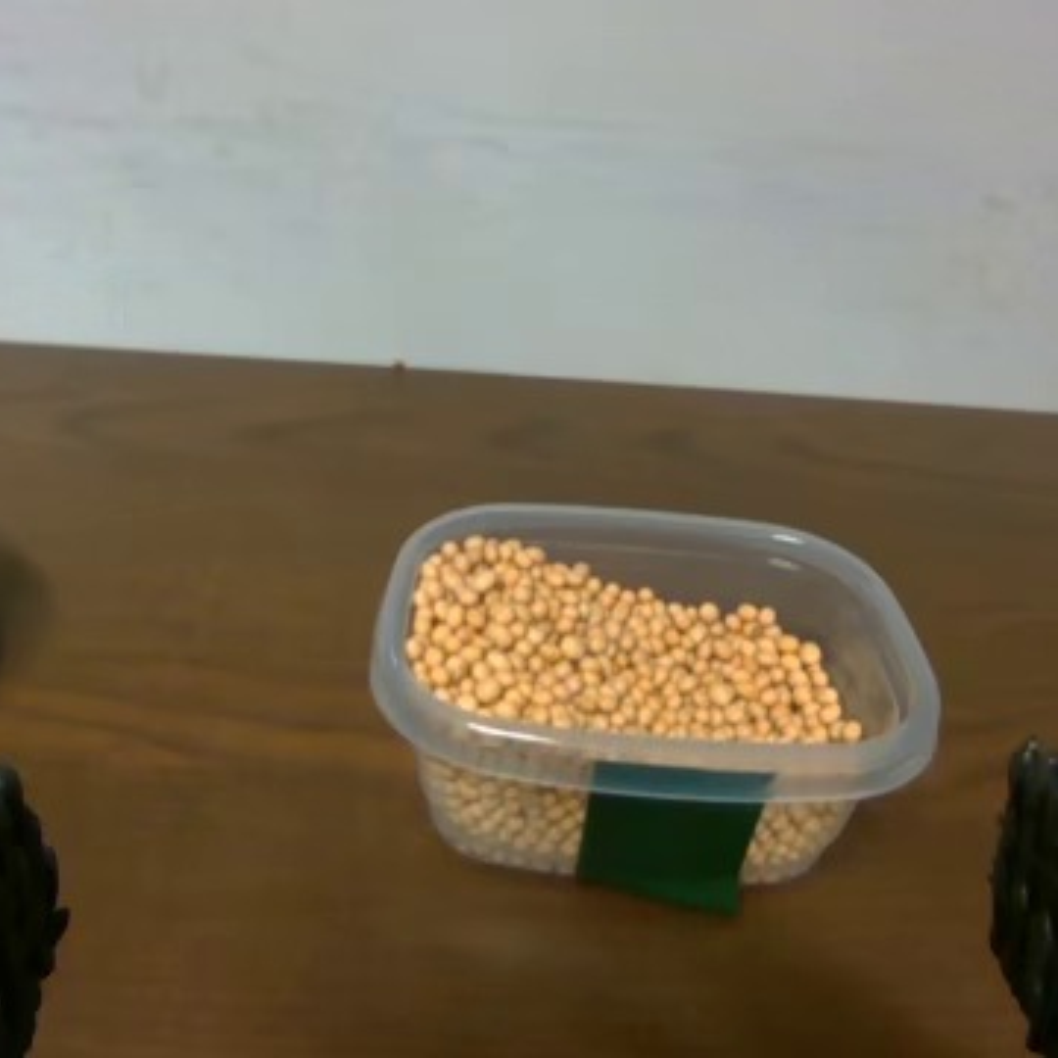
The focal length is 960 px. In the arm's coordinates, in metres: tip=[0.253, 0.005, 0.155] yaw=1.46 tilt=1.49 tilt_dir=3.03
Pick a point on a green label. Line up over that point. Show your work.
Green label: pixel (665, 833)
Spot straight below the gripper: below the picture
Offset right in the picture ≈ 0.051 m
Offset up in the picture ≈ 0.122 m
Picture right, in the arm's axes = (cos(yaw), sin(yaw)) = (cos(1.46), sin(1.46)) = (0.111, 0.994)
Picture up, in the arm's axes = (-sin(yaw), cos(yaw)) = (-0.994, 0.111)
Move = offset right × picture right + offset up × picture up = 0.051 × (0.111, 0.994) + 0.122 × (-0.994, 0.111) = (-0.116, 0.064) m
Target = tip + move = (0.253, 0.005) + (-0.116, 0.064) = (0.137, 0.069) m
Length of the move = √((-0.116)² + 0.064²) = 0.132 m
Lined up before moving (within 0.02 m)? 0.132 ≥ 0.02, so no
